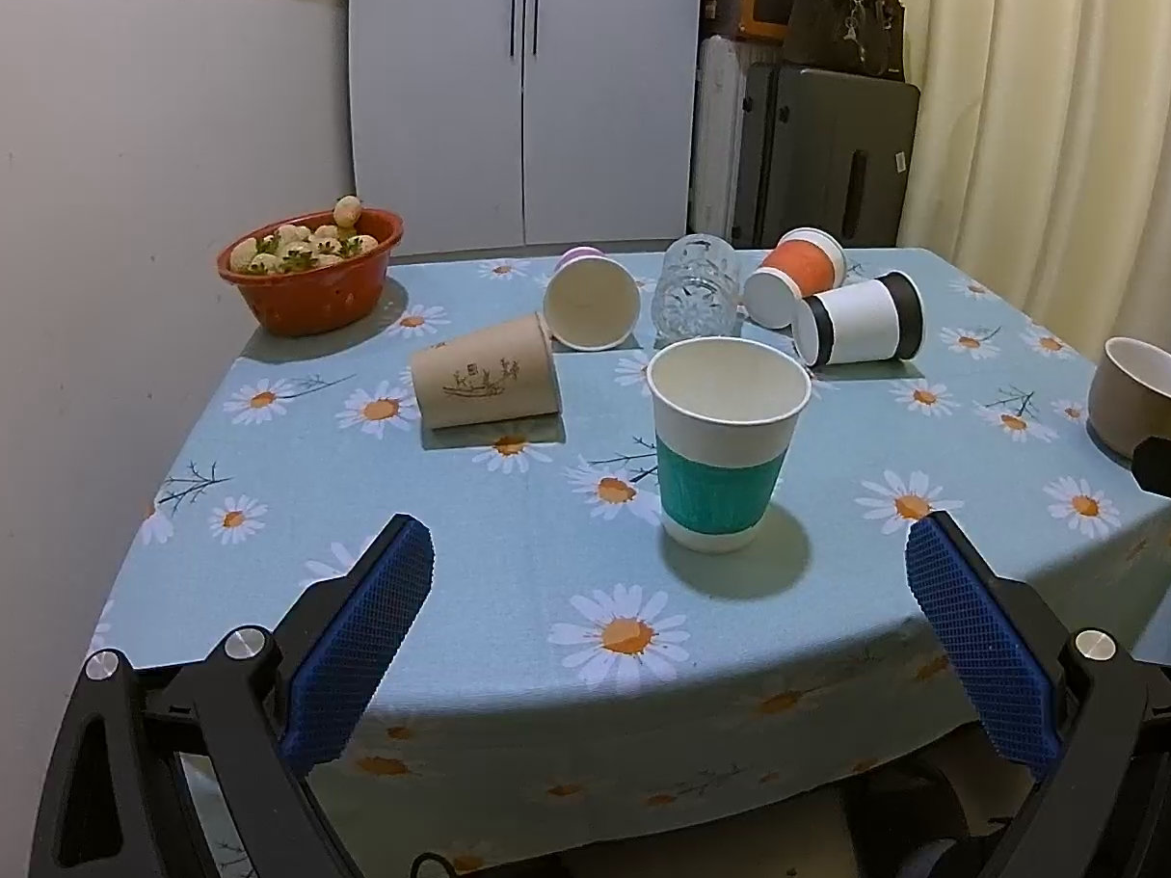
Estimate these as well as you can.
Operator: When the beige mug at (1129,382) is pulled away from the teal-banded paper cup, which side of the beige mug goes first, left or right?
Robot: Right
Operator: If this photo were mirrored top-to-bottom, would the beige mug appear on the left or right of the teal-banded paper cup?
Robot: Right
